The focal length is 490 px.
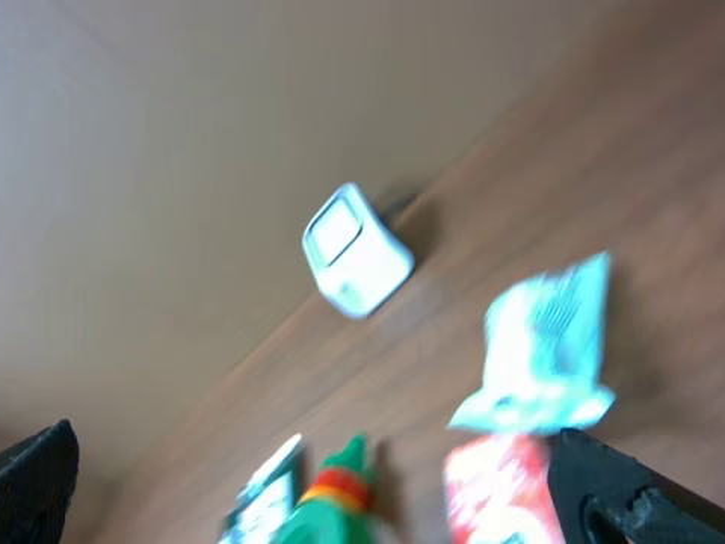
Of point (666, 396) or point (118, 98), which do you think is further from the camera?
point (118, 98)

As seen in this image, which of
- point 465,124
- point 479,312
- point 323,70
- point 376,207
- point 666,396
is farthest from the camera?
point 376,207

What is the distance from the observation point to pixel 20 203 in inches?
24.82

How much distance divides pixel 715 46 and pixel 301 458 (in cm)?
46.8

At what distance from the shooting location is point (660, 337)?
265 mm

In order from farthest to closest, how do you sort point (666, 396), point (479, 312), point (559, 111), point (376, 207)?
point (376, 207) → point (559, 111) → point (479, 312) → point (666, 396)

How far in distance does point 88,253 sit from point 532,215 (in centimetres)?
59.8

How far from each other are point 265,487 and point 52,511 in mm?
404

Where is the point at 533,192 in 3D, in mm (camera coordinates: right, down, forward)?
(145, -68, 435)

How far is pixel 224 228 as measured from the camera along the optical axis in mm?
654

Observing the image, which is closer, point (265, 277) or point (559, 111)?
point (559, 111)

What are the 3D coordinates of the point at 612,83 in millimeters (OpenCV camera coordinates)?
(214, -163, 443)

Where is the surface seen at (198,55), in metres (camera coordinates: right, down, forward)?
(-0.183, -0.242, 0.529)

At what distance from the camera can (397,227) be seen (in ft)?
2.029

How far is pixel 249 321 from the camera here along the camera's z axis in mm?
743

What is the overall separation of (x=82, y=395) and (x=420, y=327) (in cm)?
71.4

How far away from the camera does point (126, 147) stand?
0.588 metres

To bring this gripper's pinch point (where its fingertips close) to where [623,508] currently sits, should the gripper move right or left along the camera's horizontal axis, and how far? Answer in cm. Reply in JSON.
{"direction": "right", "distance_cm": 4.9}

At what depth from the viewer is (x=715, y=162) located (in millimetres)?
307

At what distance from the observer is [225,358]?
0.790 metres

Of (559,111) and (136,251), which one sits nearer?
(559,111)

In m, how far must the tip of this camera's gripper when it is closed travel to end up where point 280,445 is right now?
0.453

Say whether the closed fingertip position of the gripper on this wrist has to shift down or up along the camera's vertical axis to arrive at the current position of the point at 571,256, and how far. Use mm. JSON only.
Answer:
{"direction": "up", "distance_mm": 46}

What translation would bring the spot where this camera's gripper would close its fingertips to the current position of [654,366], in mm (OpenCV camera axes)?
(154, 12, 163)

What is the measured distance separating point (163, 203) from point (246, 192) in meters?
0.116

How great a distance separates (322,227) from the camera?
566 mm

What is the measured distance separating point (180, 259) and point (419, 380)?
42.9 centimetres
